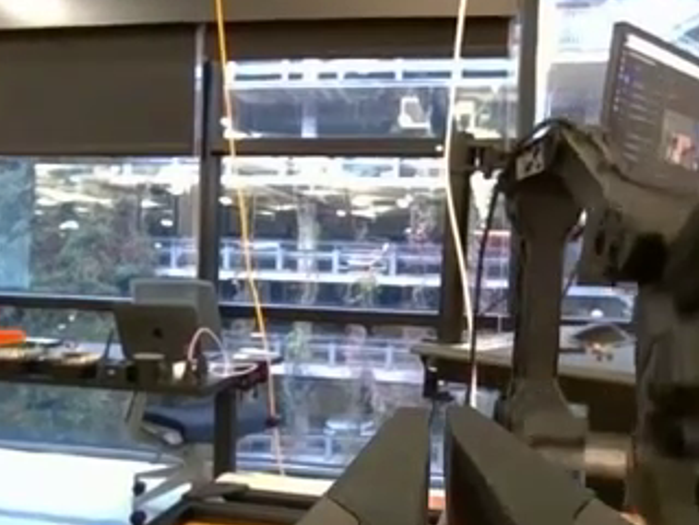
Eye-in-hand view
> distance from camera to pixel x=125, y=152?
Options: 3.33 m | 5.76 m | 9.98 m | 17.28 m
3.33 m
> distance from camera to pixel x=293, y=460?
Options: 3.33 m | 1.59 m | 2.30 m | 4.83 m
3.33 m
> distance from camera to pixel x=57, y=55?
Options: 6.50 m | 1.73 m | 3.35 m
3.35 m
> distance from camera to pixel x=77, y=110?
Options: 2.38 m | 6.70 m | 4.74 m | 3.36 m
3.36 m
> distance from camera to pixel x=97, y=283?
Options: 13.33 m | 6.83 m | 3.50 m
3.50 m
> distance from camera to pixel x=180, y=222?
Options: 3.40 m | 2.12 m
3.40 m
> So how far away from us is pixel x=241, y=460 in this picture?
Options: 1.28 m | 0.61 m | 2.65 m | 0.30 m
2.65 m
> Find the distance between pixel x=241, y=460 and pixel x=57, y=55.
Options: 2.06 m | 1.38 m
2.06 m
